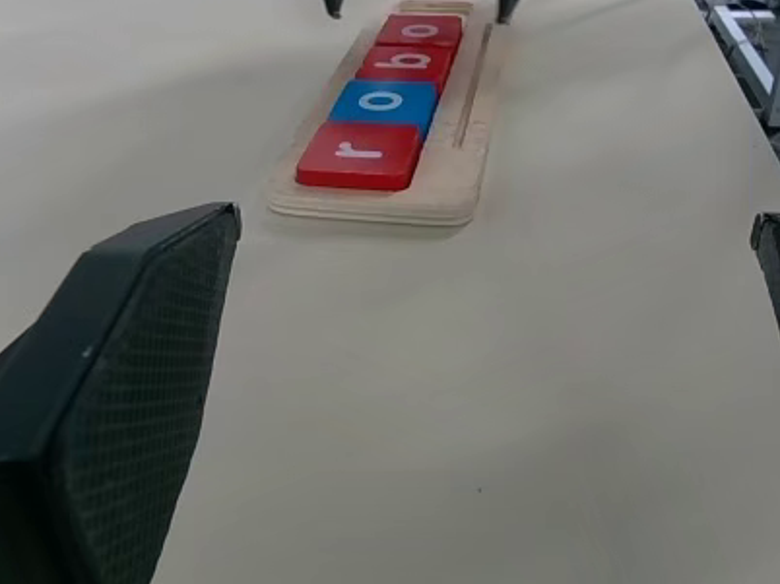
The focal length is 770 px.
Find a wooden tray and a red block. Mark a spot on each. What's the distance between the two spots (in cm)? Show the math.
Wooden tray: pixel (445, 191), depth: about 20.0 cm
Red block: pixel (346, 154), depth: about 21.1 cm
Offset in the image plane: about 2.9 cm
Depth offset = 21.1 - 20.0 = 1.1 cm
Distance = sqrt(offset in the image plane^2 + depth offset^2) = sqrt(2.9^2 + 1.1^2) = 3.1 cm
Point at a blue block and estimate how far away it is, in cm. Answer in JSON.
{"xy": [375, 103], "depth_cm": 23.7}
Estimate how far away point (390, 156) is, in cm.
20.9
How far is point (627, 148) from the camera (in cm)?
22.7
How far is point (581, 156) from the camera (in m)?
0.225
